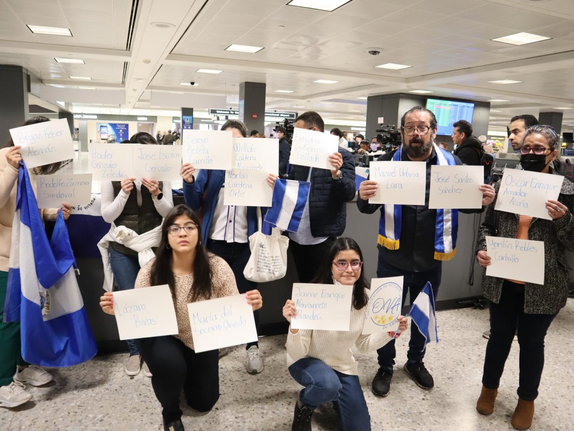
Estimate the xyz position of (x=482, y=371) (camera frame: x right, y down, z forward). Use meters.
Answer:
(1.30, 1.03, 2.88)

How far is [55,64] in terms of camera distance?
10.3m

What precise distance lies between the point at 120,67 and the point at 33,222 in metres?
9.94

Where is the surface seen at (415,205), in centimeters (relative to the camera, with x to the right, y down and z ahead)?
(68, -5, 231)

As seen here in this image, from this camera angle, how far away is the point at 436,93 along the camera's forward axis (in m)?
12.4

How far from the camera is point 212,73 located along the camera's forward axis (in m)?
11.0

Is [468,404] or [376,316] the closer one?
[376,316]

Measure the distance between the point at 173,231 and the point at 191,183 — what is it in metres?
0.52

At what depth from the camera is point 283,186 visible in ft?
7.94

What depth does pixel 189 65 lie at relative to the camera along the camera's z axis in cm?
935

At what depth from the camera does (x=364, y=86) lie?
38.8ft

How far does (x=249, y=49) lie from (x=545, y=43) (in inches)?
191

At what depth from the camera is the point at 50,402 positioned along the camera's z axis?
2.27 m

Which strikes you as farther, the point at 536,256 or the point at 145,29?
the point at 145,29

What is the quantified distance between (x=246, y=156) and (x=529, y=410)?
6.51ft

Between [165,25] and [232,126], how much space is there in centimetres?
433

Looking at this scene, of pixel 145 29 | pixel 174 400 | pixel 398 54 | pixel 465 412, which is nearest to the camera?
pixel 174 400

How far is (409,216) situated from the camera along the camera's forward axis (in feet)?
7.83

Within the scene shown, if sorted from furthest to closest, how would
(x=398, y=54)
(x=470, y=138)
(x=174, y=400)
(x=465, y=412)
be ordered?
(x=398, y=54) > (x=470, y=138) > (x=465, y=412) > (x=174, y=400)

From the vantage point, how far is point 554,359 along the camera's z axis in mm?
3093

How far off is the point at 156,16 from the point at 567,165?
5170 millimetres

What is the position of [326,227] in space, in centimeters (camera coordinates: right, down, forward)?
(24, 7, 261)
